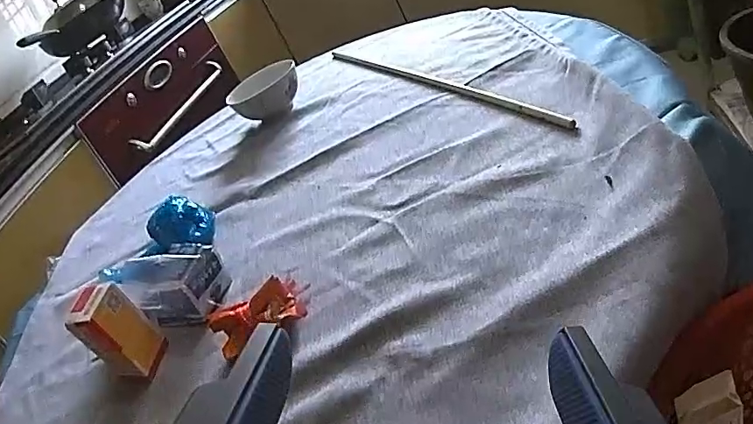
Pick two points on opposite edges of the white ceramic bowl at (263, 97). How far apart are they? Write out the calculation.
Actual span ~ 10.0 cm
Edge pixels: (234, 110), (297, 78)
Apparent span = sqrt((297 - 234)**2 + (110 - 78)**2) = 71 px
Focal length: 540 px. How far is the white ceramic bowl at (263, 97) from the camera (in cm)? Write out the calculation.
Depth = focal length * actual span / apparent span = 540 * 10.0 / 71 = 76.1 cm
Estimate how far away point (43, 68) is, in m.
1.395
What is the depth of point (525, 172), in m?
0.421
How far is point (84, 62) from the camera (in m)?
1.121
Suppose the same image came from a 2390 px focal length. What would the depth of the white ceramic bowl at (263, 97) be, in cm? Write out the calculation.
Depth = focal length * actual span / apparent span = 2390 * 10.0 / 71 = 336.6 cm
